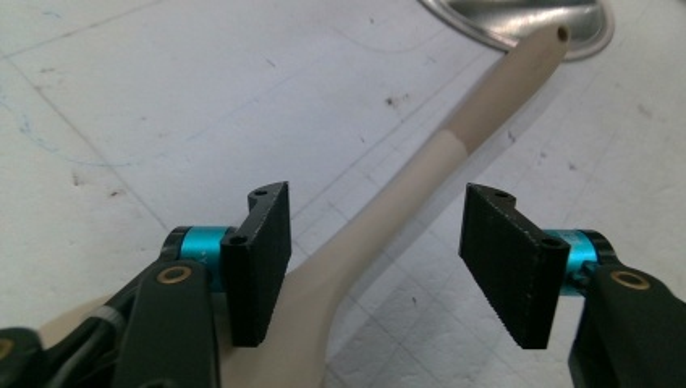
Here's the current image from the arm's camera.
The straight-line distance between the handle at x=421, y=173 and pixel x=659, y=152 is thirteen centimetres.
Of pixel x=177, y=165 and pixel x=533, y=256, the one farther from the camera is pixel x=177, y=165.
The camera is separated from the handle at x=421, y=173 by fourteen centimetres.
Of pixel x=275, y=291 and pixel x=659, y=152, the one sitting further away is pixel x=659, y=152.
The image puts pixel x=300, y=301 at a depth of eleven centimetres.
